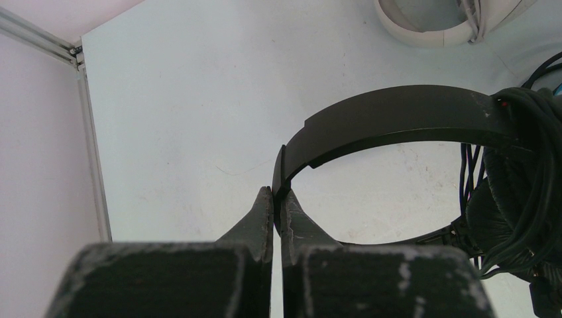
Prompt: Between the surface at (513, 230) and the surface at (97, 228), what's closest to the camera?
Response: surface at (513, 230)

Prompt: Between the surface at (63, 154) and the surface at (395, 45), what's closest to the camera?
Response: surface at (395, 45)

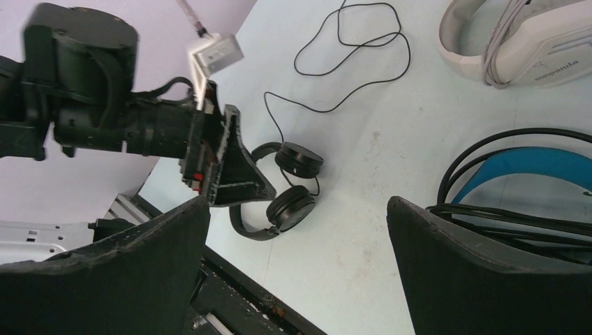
Prompt: Between the surface at (52, 187) and the surface at (552, 58), what's closest to the camera?
Response: surface at (552, 58)

Prompt: Between the surface at (552, 72) and the surface at (57, 227), what's closest to the camera?
Response: surface at (552, 72)

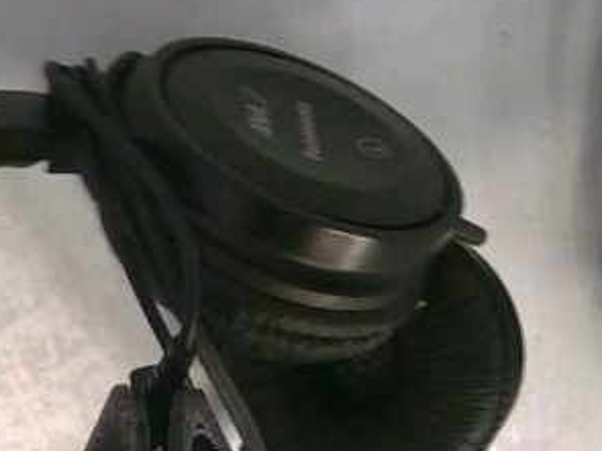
Prompt: Between the surface at (98, 229) and the surface at (56, 145), what's closest to the camera?
Response: surface at (56, 145)

Prompt: Between the surface at (570, 449) and the surface at (415, 92), what's closest to the camera?
Response: surface at (415, 92)

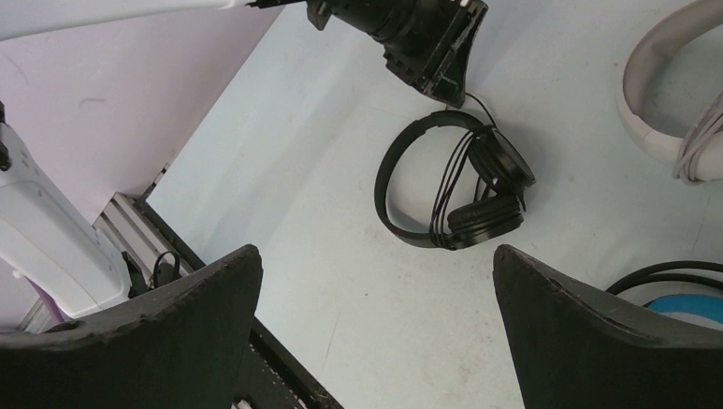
Prompt: Between the surface at (400, 366) and the surface at (8, 142), what's closest to the camera?
Response: surface at (8, 142)

Prompt: Between the surface at (559, 309) and the surface at (230, 372), what's closest to the camera?
Response: surface at (559, 309)

